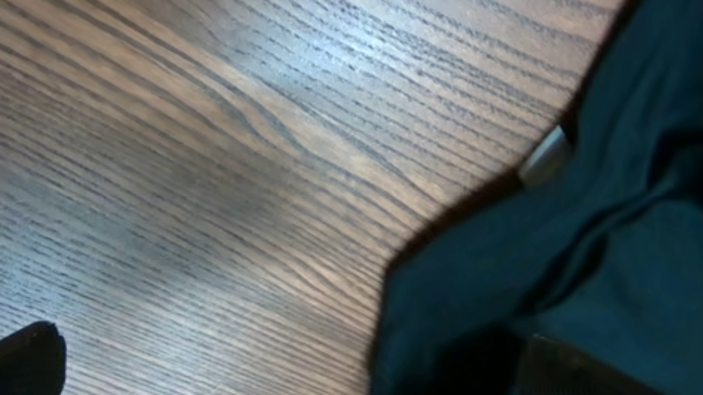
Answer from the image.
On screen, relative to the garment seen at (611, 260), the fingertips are lower.
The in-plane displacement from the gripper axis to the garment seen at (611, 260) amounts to 14.8 cm right and 6.0 cm down.
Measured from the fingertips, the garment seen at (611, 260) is 19.5 cm away.
